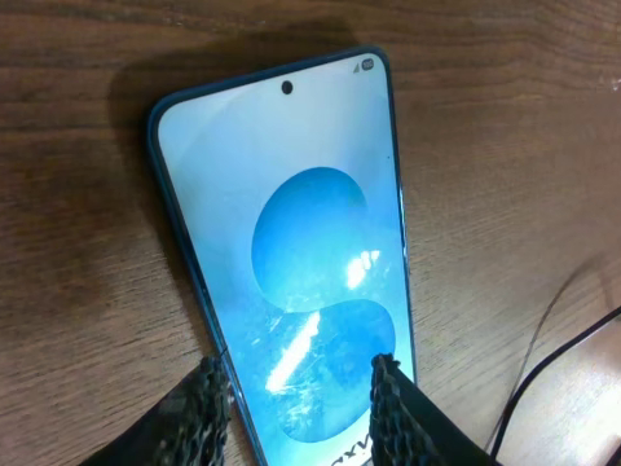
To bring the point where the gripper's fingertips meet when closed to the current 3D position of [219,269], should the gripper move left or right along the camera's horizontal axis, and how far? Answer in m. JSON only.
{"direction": "left", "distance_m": 0.022}

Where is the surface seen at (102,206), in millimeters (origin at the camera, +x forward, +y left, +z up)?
(97, 48, 6)

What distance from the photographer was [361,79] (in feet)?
0.393

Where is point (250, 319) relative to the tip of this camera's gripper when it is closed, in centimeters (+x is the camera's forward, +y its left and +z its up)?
(2.4, 1.5, 1.0)

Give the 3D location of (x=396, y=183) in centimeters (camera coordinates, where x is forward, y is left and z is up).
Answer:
(14.0, -2.9, 1.7)

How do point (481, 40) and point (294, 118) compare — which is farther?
point (481, 40)

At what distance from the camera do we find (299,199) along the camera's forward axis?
0.118 m

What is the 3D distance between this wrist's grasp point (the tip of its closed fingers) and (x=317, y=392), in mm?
52

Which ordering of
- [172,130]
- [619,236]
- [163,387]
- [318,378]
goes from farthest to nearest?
1. [619,236]
2. [318,378]
3. [163,387]
4. [172,130]

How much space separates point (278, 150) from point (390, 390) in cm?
6.4

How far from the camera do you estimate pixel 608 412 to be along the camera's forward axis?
0.481 metres

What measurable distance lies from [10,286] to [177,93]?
0.181 ft

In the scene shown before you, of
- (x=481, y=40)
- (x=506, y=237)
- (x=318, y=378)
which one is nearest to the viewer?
(x=318, y=378)

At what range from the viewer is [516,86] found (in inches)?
7.54

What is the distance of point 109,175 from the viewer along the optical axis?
0.316 feet

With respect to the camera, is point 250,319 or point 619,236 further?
point 619,236

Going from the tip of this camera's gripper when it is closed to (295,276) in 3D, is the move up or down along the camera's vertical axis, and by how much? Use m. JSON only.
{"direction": "up", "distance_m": 0.021}

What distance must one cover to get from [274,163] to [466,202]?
0.368ft

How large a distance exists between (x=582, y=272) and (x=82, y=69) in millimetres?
337

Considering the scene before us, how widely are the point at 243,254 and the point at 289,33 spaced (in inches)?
2.44

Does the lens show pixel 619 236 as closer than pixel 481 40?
No

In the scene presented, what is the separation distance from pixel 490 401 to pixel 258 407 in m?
0.192

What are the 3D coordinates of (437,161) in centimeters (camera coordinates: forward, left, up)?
(17.0, -5.1, 2.9)

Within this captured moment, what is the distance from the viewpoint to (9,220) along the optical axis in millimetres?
86

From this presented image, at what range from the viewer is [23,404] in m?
0.097

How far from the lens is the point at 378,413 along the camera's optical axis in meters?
0.093

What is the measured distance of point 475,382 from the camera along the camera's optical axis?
0.241m
